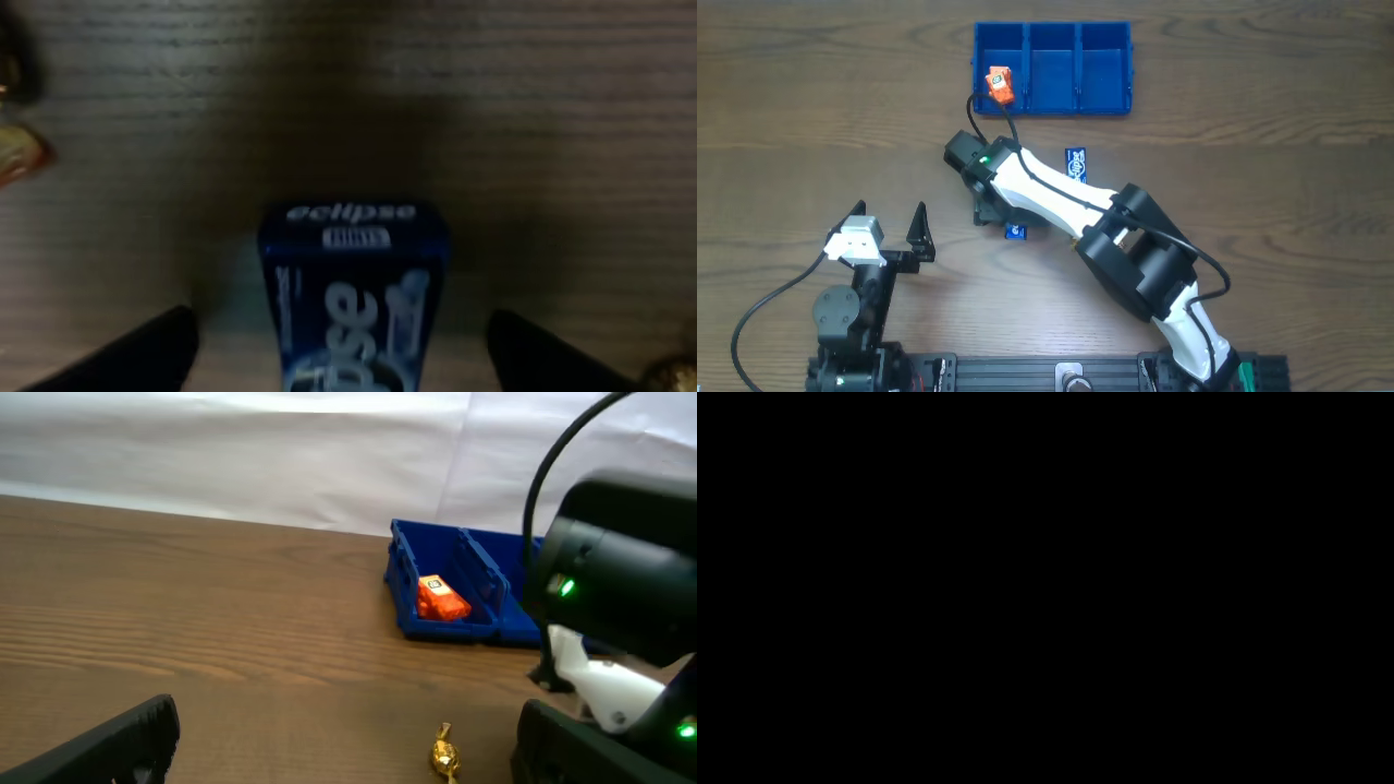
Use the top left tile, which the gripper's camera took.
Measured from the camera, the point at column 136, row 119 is 79 millimeters away.
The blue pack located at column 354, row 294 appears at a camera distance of 68 millimeters.
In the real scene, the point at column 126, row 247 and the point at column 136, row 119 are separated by 34 millimeters, point to point.
